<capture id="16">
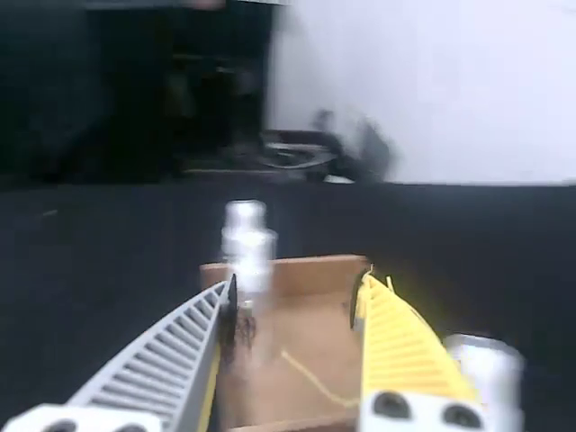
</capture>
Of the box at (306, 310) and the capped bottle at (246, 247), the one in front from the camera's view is the capped bottle.
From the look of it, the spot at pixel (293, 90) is 204 cm from the camera.
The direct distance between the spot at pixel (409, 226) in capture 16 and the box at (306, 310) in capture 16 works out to 21 cm.
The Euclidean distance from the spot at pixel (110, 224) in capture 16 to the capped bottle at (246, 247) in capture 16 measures 24 cm.
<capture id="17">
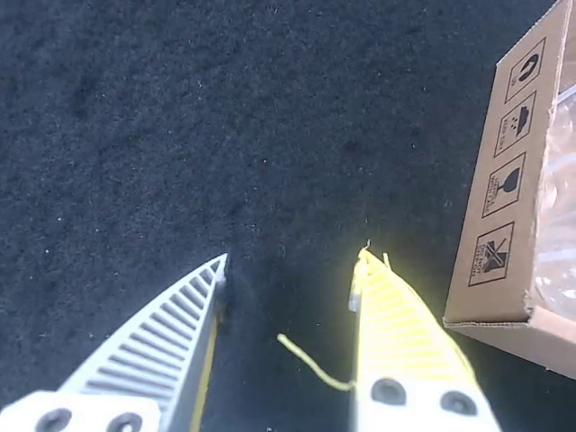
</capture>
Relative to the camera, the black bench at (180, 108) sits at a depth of 19 cm.
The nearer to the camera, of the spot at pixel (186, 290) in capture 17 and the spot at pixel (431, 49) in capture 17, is the spot at pixel (186, 290) in capture 17.
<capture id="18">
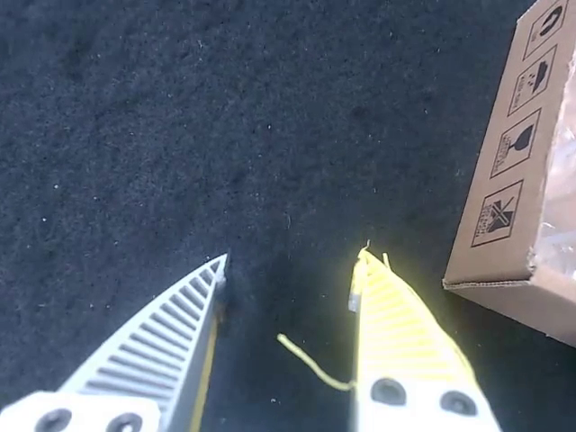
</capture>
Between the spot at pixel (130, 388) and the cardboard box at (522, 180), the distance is 14 cm.
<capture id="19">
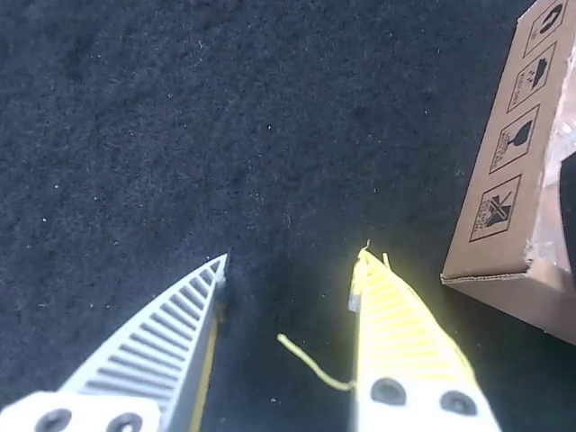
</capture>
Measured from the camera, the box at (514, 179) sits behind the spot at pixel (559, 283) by 3 cm.
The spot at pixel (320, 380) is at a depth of 15 cm.
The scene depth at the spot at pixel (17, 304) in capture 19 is 15 cm.
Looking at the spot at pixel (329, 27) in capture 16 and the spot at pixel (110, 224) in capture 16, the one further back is the spot at pixel (329, 27) in capture 16.
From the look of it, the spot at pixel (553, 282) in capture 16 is 51 cm from the camera.
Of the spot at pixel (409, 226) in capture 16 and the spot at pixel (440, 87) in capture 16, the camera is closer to the spot at pixel (409, 226) in capture 16.
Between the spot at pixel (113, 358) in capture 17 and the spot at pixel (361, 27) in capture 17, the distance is 20 cm.
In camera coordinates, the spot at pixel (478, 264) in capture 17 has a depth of 16 cm.
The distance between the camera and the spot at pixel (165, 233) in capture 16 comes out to 48 cm.
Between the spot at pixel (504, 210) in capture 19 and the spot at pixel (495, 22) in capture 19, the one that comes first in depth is the spot at pixel (504, 210) in capture 19.
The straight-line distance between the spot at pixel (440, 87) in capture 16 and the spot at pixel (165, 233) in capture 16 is 96 cm.
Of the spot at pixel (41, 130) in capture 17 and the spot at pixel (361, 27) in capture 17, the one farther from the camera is the spot at pixel (361, 27) in capture 17.
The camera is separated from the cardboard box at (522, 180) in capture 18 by 15 cm.
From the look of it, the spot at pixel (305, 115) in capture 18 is 18 cm from the camera.
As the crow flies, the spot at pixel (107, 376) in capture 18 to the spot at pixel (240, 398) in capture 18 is 8 cm.
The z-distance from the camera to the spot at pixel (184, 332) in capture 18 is 10 cm.
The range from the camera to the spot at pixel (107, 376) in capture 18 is 8 cm.
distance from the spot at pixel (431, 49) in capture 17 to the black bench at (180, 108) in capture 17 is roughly 14 cm
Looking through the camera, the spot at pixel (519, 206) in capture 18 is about 14 cm away.
